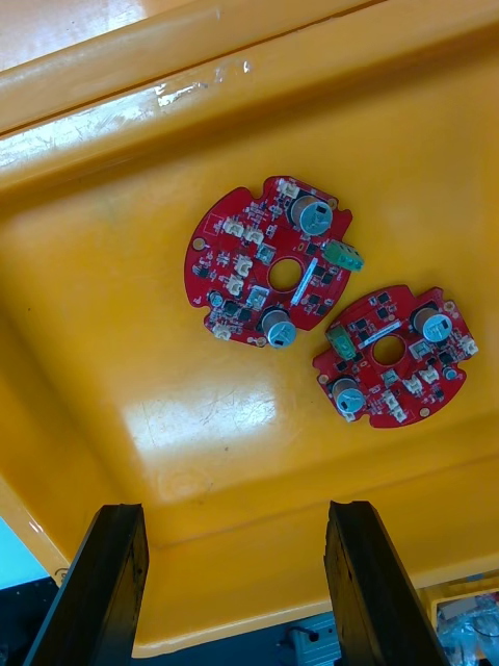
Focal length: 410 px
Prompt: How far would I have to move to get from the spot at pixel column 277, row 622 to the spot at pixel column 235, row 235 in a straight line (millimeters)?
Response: Approximately 249 millimeters.

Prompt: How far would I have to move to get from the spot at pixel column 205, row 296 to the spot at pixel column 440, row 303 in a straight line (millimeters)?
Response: Approximately 135 millimeters.

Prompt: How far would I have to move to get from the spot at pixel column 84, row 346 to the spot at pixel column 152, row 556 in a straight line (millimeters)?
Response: Approximately 185 millimeters.

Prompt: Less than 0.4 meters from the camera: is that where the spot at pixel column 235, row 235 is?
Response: Yes.

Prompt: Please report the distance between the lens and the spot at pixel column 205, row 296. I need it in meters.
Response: Approximately 0.214 meters.

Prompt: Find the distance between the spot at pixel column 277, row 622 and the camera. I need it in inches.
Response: Approximately 10.4 inches.

